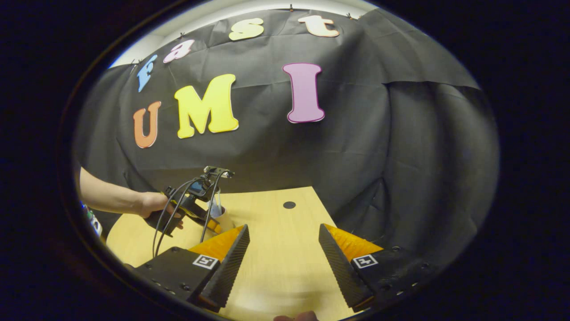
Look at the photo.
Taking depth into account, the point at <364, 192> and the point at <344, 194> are 12.9 cm apart.
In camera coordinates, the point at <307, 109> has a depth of 55.0 cm.
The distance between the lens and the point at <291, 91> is 52.3 cm.
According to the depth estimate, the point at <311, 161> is 64.4 cm from the camera.
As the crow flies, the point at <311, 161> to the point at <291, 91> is 36.1 cm.
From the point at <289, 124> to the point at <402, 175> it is 59.1 cm.
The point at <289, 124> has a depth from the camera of 57.4 cm.
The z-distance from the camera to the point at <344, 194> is 71.8 cm.
